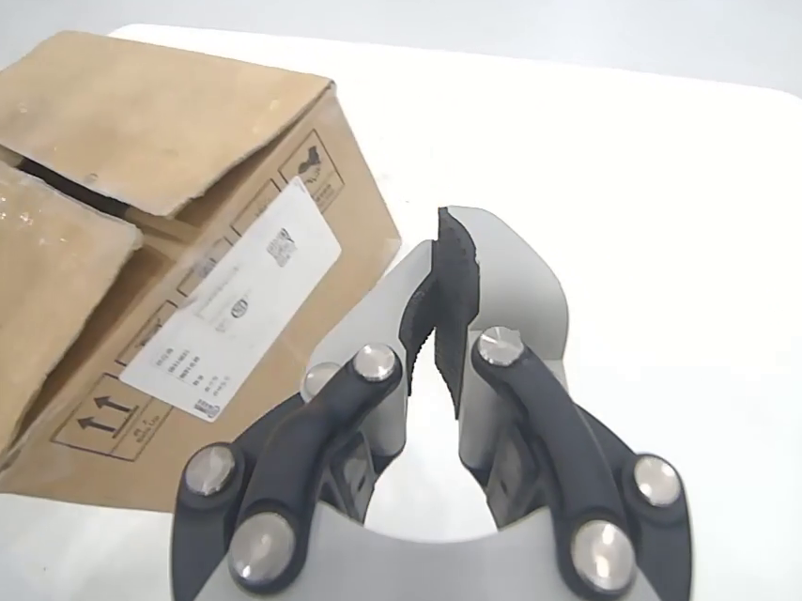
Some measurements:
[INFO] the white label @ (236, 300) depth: 0.243 m
